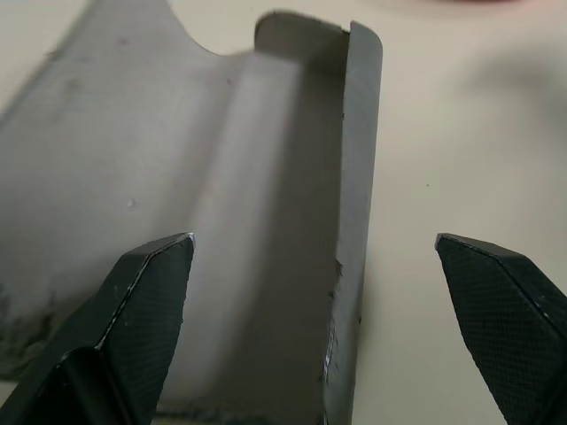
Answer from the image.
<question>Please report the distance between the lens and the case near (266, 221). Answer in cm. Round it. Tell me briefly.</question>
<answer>Roughly 13 centimetres.</answer>
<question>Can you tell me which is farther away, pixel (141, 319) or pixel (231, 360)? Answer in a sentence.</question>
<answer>Pixel (231, 360) is more distant.</answer>
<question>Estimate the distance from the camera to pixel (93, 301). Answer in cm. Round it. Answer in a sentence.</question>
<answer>I'd say 6 centimetres.</answer>
